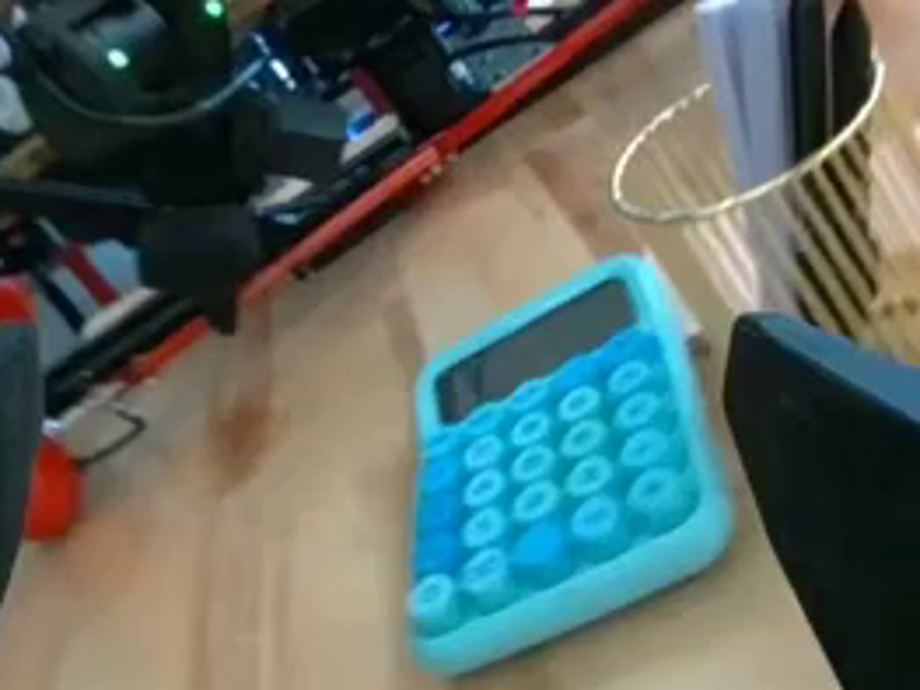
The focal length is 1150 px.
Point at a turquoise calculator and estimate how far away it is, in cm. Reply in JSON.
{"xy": [571, 464], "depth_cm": 37.5}
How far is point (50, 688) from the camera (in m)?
0.51
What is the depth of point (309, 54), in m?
0.74
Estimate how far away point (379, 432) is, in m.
0.52
